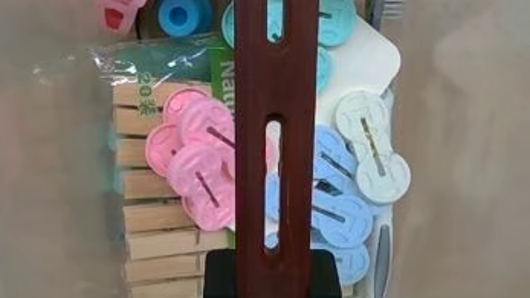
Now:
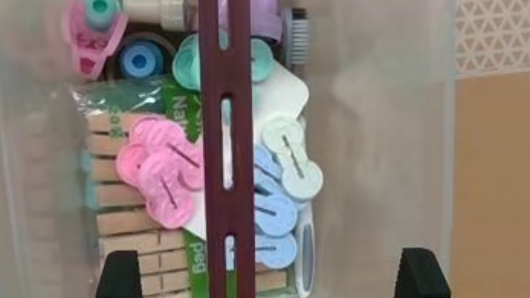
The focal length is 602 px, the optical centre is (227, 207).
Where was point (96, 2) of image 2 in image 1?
out of view
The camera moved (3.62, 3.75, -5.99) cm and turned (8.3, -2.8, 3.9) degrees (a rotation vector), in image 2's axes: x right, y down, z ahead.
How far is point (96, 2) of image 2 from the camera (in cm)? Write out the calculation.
Same point in image 1: out of view, so can't triangulate
Depth by eye: about 33.5 cm
